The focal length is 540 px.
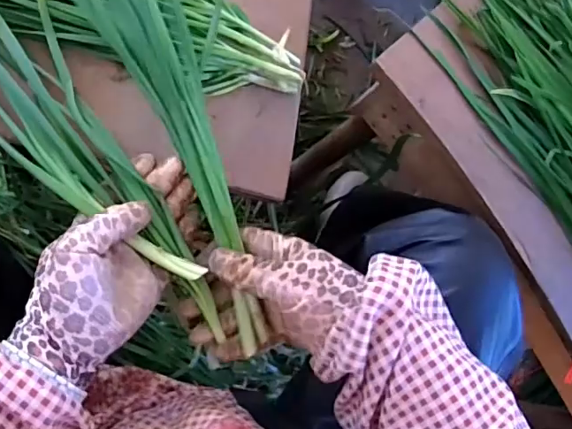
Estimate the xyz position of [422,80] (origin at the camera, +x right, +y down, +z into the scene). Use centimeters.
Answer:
(12.6, -11.9, 47.0)

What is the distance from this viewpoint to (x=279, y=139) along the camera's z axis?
1.546ft

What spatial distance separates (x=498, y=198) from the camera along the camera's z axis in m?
0.474

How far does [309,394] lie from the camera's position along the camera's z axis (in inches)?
17.03

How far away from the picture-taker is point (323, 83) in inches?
35.88

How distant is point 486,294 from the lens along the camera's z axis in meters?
0.402

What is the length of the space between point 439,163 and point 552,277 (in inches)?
6.14

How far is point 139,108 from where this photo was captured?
0.437 m

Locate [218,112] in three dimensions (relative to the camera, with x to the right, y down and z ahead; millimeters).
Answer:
(-56, -87, 456)

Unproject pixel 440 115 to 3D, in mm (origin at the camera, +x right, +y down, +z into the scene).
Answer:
(142, -87, 471)

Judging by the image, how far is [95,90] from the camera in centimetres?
43.1

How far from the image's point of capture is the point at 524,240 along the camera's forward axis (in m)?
0.477

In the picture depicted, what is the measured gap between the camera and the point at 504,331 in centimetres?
41.8
